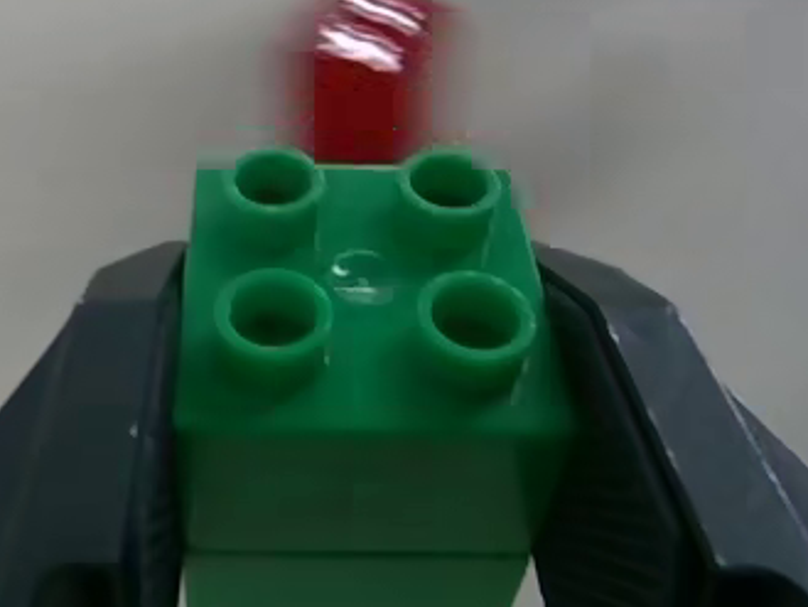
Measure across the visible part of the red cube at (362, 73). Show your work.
Real size ~ 3.2 cm
Opposite edges: (294, 64), (428, 82)
Apparent size = sqrt((428 - 294)**2 + (82 - 64)**2) = 135 px
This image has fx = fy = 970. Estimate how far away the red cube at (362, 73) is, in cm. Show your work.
Depth = focal length * real size / apparent size = 970 * 3.2 / 135 = 23.0 cm
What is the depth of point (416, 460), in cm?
7.3
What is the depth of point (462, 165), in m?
0.085
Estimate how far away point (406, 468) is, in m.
0.073
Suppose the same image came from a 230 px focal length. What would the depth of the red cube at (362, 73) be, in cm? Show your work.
Depth = focal length * real size / apparent size = 230 * 3.2 / 135 = 5.5 cm
